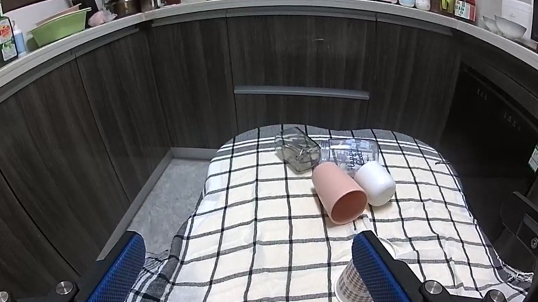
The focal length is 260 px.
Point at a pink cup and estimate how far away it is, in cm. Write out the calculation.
Location: (330, 189)
Edge pixels: (320, 200), (355, 182)
Size in the image = sqrt((355 - 320)^2 + (200 - 182)^2) = 39 px
True size ≈ 6.6 cm
Depth = focal length * true size / size in the image = 260 * 6.6 / 39 = 44.0 cm
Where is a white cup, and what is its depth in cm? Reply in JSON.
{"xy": [377, 183], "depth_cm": 42.4}
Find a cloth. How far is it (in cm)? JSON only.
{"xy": [247, 275], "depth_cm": 36.0}
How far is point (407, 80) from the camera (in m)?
0.91
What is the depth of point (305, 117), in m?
1.13
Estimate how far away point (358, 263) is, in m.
0.10
